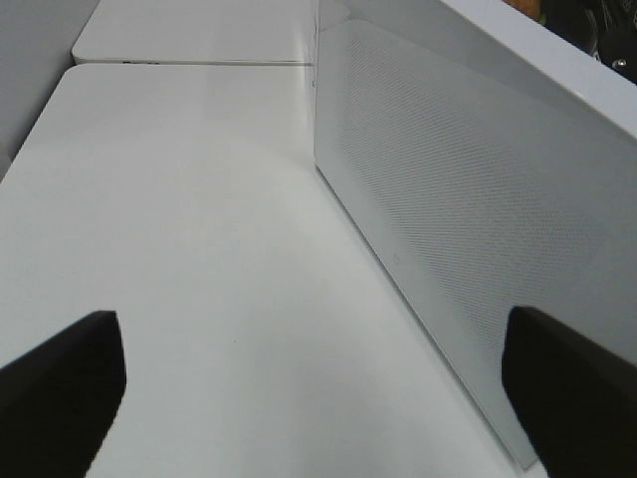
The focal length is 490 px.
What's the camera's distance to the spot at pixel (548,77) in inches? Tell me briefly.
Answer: That's 8.7 in.
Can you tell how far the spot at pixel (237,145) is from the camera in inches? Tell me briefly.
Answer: Roughly 23.0 in.
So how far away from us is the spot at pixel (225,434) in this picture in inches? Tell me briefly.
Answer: Around 14.1 in.
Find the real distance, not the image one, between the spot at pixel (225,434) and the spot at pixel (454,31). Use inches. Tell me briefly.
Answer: roughly 12.1 in
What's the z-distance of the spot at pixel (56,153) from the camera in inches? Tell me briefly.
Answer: Depth: 22.5 in.
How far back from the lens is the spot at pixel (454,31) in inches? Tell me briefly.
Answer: I'd say 10.7 in.
